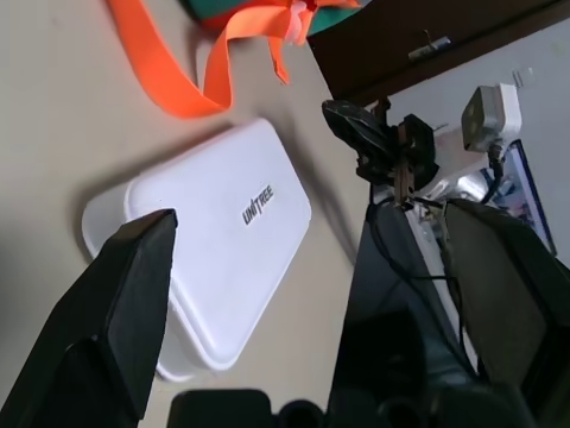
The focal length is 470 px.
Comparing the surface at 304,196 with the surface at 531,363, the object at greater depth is the surface at 304,196.
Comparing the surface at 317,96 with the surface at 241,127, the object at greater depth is the surface at 317,96.
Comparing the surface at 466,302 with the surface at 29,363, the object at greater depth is the surface at 466,302.
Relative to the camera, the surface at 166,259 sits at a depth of 117 millimeters.
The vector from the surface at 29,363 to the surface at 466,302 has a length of 92 millimeters.
